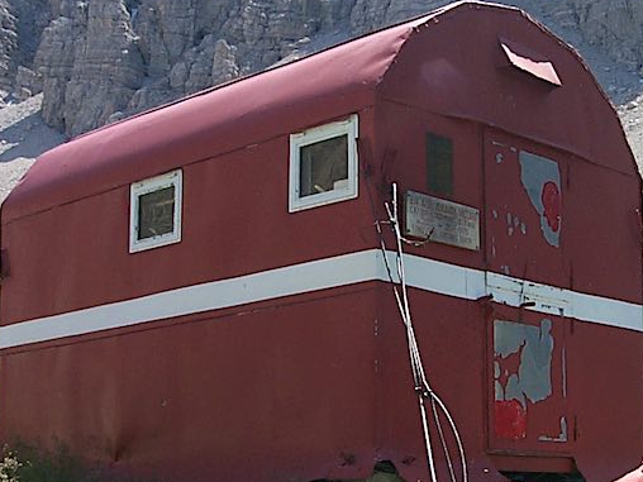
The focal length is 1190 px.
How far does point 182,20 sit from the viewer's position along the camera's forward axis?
233 ft

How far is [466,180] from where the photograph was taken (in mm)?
10756

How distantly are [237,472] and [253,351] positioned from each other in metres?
1.10

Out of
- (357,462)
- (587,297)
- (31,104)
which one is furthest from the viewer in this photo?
(31,104)

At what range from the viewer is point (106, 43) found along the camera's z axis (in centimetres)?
6989

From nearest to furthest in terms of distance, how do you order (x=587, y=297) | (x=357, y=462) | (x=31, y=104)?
(x=357, y=462) → (x=587, y=297) → (x=31, y=104)

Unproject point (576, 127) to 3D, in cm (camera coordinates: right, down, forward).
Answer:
(262, -117, 1216)

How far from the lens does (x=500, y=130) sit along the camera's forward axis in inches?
440

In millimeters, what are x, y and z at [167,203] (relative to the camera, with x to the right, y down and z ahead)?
(-1542, -379, 12074)

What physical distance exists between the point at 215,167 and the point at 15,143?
56.4 metres

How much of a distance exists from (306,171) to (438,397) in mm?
2417

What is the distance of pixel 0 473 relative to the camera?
11.0 meters

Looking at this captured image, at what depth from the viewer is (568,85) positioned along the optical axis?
40.1 feet

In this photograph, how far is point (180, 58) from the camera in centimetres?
6915

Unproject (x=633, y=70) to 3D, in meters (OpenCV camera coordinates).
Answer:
(13.97, -7.66, 53.03)

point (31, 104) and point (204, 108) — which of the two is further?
point (31, 104)

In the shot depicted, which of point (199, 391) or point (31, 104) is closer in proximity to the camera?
point (199, 391)

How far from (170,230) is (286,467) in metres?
2.93

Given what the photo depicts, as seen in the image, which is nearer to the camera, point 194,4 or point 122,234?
point 122,234

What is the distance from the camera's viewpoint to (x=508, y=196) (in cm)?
1109

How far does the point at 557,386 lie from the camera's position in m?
11.2

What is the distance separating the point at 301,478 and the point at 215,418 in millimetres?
1319

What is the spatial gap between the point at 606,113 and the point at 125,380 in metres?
5.78
